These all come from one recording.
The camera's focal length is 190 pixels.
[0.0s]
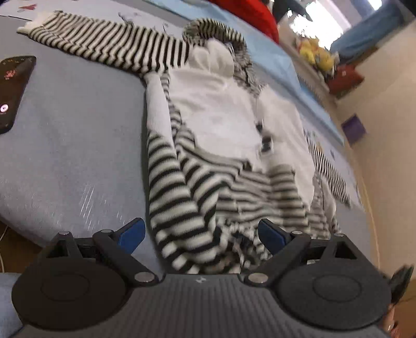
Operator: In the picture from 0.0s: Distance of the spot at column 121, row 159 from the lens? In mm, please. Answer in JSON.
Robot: {"result_mm": 205}
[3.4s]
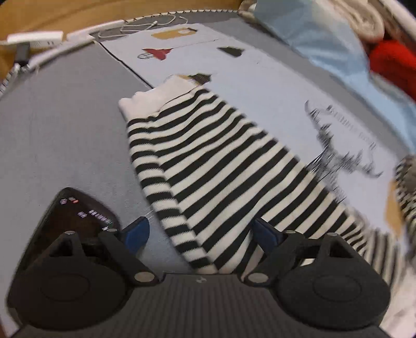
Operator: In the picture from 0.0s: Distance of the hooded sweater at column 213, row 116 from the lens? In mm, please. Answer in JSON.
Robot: {"result_mm": 313}
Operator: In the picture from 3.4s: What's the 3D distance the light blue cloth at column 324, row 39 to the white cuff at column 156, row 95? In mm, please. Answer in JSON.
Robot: {"result_mm": 559}
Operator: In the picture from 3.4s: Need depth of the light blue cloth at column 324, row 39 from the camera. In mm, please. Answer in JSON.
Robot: {"result_mm": 392}
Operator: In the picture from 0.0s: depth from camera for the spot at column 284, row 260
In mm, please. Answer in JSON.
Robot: {"result_mm": 68}
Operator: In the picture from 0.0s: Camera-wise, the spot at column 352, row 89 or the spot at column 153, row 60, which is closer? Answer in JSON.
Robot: {"result": "spot at column 153, row 60"}
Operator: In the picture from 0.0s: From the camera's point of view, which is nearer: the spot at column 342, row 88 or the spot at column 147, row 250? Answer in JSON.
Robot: {"result": "spot at column 147, row 250"}
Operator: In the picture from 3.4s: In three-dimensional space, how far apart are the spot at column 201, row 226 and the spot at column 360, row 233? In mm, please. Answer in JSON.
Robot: {"result_mm": 180}
